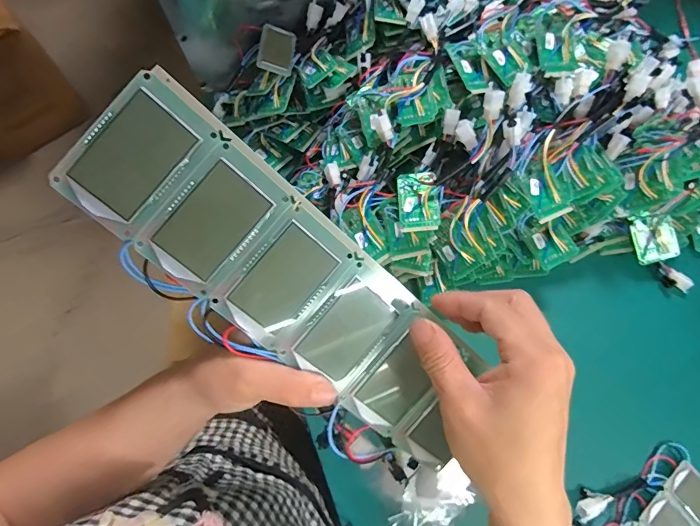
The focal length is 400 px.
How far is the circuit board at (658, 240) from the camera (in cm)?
54.6
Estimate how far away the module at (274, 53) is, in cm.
58.3
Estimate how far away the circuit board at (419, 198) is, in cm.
50.8
